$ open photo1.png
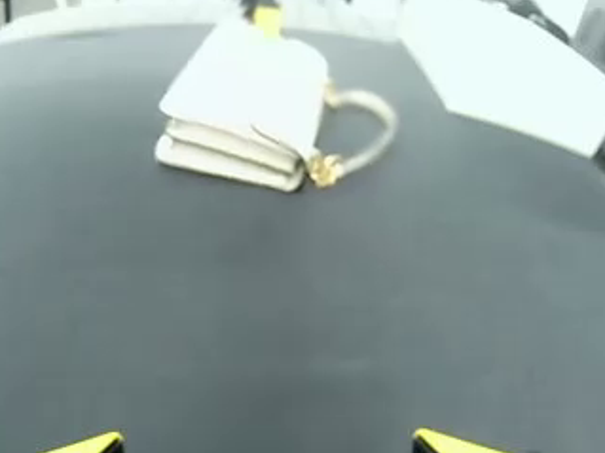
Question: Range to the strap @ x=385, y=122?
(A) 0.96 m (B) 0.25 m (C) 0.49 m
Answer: C

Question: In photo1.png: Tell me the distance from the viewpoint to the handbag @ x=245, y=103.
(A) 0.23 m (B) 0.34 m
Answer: B

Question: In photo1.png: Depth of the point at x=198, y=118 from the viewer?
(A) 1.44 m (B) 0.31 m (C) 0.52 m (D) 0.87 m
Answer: B

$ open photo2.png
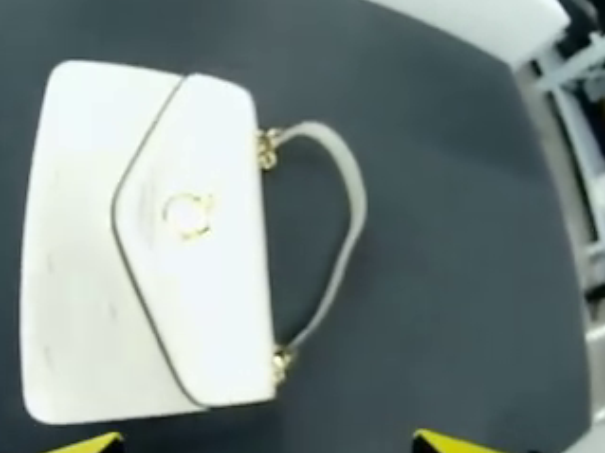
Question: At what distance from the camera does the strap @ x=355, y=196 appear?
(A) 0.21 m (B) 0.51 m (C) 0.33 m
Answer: C

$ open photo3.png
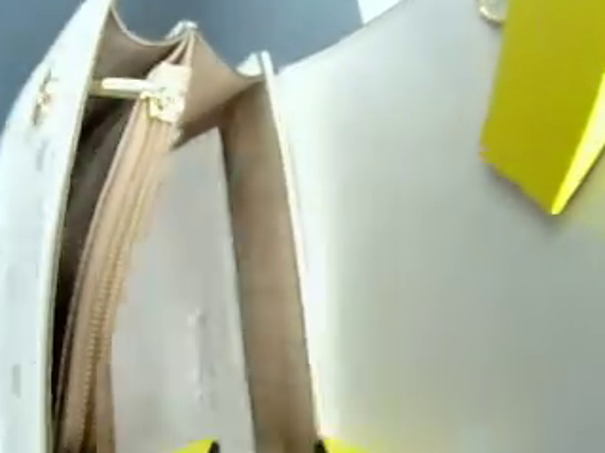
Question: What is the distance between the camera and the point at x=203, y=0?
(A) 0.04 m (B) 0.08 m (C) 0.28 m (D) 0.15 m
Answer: C

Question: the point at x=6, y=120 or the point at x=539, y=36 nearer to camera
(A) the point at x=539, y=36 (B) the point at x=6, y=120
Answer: A

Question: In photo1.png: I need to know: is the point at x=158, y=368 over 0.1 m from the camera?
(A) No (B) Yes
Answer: B

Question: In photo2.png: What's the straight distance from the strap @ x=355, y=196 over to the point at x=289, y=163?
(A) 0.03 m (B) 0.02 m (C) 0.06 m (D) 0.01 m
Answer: C

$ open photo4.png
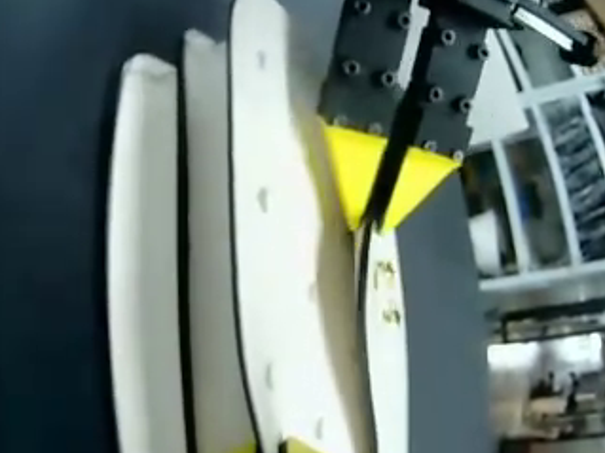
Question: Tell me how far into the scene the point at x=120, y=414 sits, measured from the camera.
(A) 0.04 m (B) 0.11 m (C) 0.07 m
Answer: B

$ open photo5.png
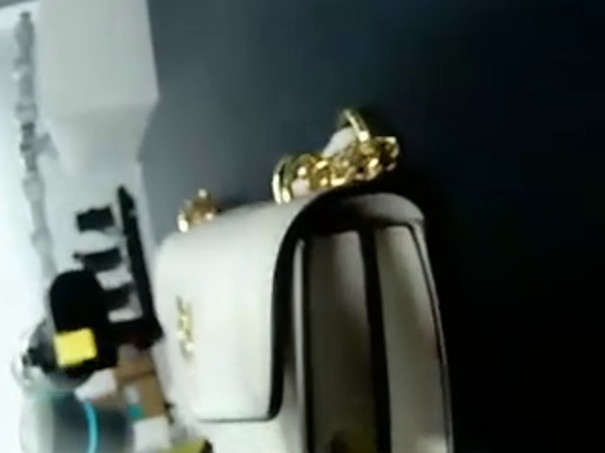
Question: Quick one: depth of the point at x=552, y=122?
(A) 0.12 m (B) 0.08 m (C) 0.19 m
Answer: B

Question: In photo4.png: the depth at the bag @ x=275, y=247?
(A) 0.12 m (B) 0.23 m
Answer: A

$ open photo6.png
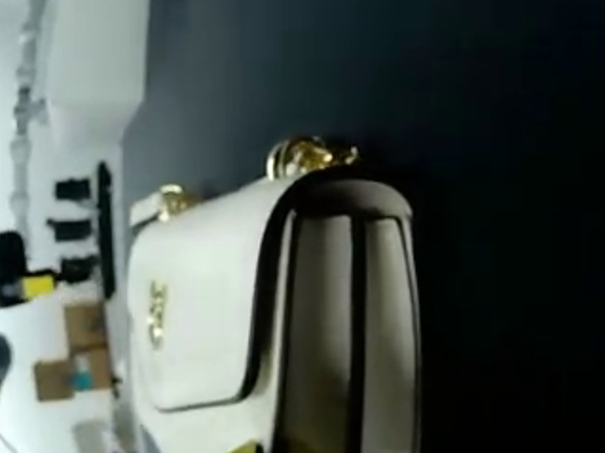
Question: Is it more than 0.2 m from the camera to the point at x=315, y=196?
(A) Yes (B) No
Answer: B

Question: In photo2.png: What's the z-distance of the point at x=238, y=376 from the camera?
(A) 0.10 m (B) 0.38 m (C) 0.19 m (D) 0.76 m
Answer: C

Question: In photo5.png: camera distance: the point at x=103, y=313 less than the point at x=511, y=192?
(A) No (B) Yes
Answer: A

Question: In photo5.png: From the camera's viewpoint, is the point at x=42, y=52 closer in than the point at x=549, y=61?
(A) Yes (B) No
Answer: B

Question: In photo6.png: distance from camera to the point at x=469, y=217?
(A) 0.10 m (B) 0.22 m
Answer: A

